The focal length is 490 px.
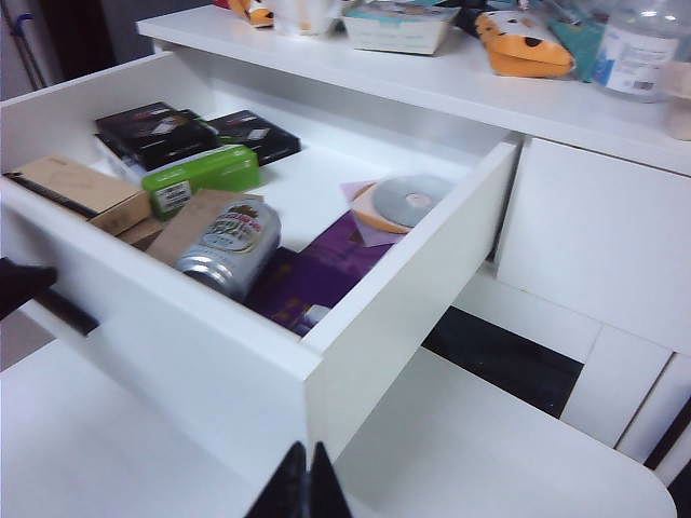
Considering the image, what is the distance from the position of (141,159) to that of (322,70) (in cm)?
23.8

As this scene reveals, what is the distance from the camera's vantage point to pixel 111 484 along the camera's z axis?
51.7cm

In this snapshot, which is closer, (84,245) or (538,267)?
(84,245)

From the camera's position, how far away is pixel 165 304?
1.018 ft

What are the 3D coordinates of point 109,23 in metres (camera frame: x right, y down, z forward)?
(-0.743, -0.720, 1.513)

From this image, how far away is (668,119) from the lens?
0.45 meters

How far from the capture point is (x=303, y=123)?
0.72 metres

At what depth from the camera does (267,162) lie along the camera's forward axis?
0.71 m

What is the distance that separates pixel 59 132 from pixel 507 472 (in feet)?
2.25

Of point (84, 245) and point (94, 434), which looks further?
point (94, 434)

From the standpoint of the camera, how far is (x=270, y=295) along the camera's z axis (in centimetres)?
49.4

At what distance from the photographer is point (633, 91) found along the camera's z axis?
494 millimetres

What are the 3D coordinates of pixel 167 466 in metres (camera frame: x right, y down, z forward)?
(-0.198, 0.226, 0.533)

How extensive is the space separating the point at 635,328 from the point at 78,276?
53.7 cm

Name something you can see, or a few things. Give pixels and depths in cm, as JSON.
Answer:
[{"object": "green box", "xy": [199, 176], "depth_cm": 59.1}, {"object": "white table", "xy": [486, 452], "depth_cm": 55.3}]

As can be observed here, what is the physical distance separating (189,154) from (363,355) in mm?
388

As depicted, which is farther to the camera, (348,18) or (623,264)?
(348,18)

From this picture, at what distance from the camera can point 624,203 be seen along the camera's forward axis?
1.528ft
